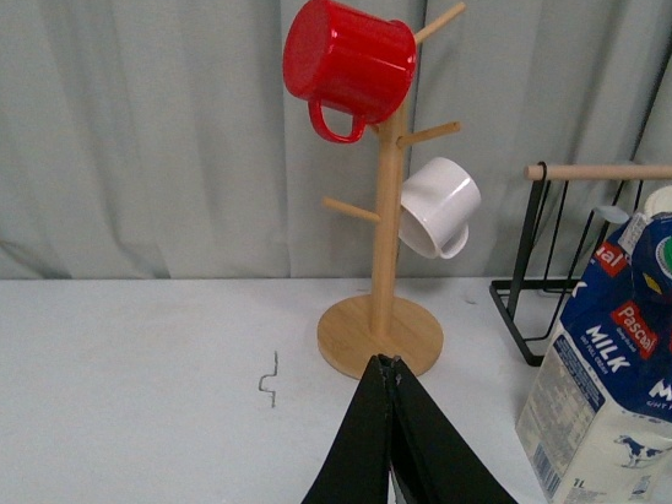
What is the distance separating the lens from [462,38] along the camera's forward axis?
0.421 meters

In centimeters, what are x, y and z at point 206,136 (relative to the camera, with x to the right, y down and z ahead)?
(-12.4, -11.1, 47.0)

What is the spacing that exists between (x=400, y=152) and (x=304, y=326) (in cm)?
21.9

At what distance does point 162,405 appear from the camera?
423mm

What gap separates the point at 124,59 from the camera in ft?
1.381

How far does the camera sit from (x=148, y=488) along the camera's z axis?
354 mm

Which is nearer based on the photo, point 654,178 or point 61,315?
point 654,178

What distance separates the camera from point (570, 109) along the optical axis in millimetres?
480

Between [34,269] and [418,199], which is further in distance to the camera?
[34,269]

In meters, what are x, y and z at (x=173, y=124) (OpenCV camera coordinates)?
(-0.152, -0.120, 0.458)

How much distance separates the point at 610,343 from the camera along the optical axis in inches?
12.05

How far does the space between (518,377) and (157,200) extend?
39.7cm

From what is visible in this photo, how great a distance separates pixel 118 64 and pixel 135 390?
29.6 centimetres

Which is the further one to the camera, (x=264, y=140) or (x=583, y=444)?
(x=264, y=140)

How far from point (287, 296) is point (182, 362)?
0.144 meters

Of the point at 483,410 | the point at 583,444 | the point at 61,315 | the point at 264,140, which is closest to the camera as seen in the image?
the point at 583,444

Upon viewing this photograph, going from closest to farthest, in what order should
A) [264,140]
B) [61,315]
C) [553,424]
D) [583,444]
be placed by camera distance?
[583,444]
[553,424]
[264,140]
[61,315]

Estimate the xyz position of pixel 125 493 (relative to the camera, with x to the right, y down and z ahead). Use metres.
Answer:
(-0.153, 0.176, 0.351)

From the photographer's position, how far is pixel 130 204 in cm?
51.9

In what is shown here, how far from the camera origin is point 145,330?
51.0cm

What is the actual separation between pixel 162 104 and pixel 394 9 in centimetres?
22.2

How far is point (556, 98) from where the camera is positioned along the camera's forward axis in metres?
0.473

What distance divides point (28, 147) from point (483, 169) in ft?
1.469
